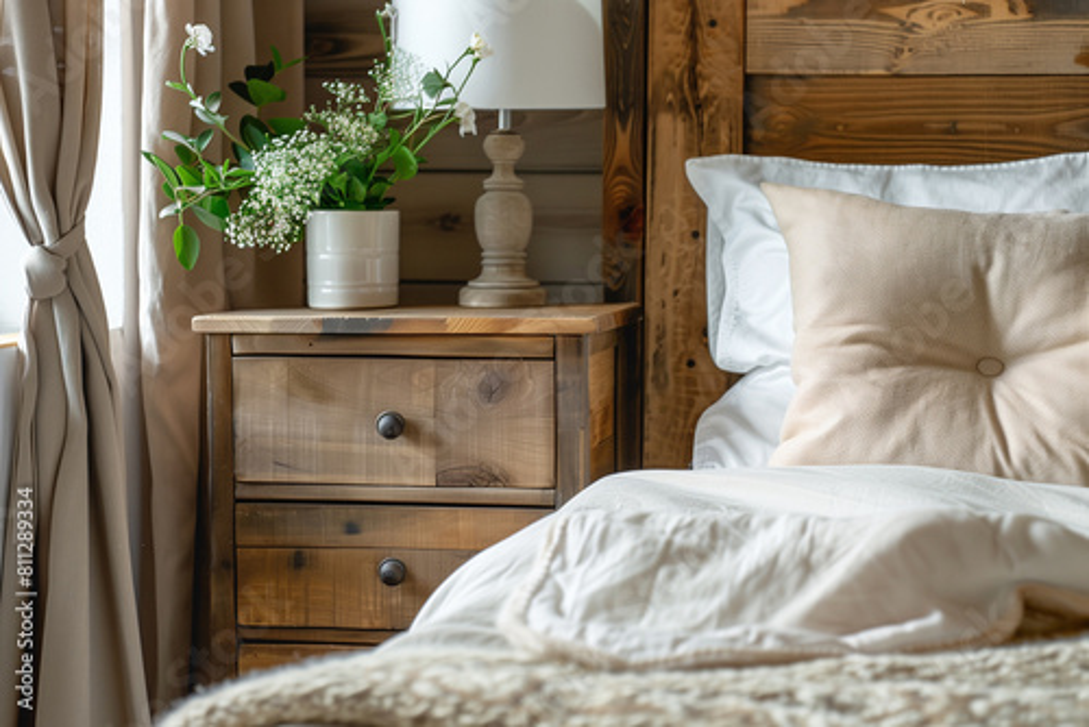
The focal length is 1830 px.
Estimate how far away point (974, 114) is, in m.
2.348
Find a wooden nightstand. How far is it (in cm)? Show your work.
Location: (390, 458)
Edge pixels: (199, 562), (634, 323)
Size in the image = sqrt((634 - 199)**2 + (562 - 323)**2) = 496 px
Actual size ~ 57.8 cm
Depth = focal length * actual size / size in the image = 1830 * 57.8 / 496 = 213.3 cm
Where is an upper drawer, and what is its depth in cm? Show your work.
Location: (430, 405)
Edge pixels: (234, 416), (554, 427)
Size in the image = sqrt((554 - 234)**2 + (427 - 416)**2) = 320 px
Actual size ~ 37.2 cm
Depth = focal length * actual size / size in the image = 1830 * 37.2 / 320 = 212.7 cm
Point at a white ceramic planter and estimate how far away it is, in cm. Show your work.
Location: (353, 257)
Edge pixels: (336, 307), (366, 212)
Size in the image = sqrt((366 - 336)**2 + (307 - 212)**2) = 100 px
Actual size ~ 12.2 cm
Depth = focal length * actual size / size in the image = 1830 * 12.2 / 100 = 223.3 cm
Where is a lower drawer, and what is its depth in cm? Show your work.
Location: (353, 558)
Edge pixels: (236, 580), (547, 512)
Size in the image = sqrt((547 - 236)**2 + (580 - 512)**2) = 318 px
Actual size ~ 37.2 cm
Depth = focal length * actual size / size in the image = 1830 * 37.2 / 318 = 214.1 cm
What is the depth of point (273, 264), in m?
2.457
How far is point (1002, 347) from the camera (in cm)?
190.0
